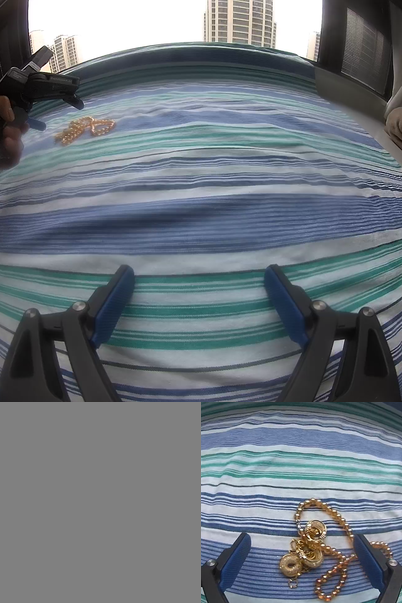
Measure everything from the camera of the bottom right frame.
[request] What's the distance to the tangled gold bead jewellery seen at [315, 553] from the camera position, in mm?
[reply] Estimated at 129 millimetres.
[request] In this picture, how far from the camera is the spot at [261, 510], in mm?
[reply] Maybe 152 millimetres.
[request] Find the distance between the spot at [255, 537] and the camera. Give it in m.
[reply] Roughly 0.137 metres from the viewpoint.
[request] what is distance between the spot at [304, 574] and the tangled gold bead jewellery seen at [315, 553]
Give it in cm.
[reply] Around 2.6 centimetres.
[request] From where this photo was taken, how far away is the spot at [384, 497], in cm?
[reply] Roughly 17.6 centimetres.
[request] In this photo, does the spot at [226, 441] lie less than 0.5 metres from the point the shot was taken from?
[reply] yep
